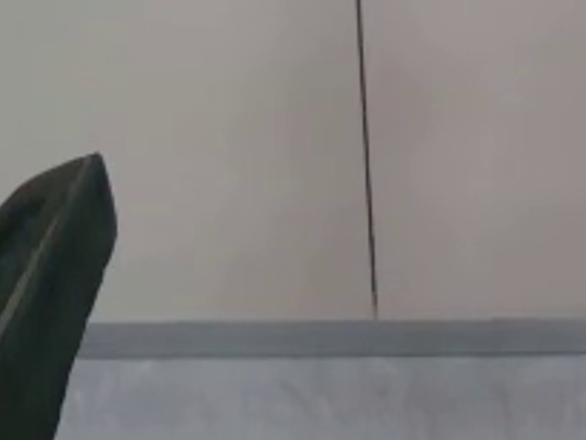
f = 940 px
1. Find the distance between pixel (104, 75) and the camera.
70.8 centimetres
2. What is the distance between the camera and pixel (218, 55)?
69.0 centimetres
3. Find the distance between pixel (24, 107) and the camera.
73.1 centimetres
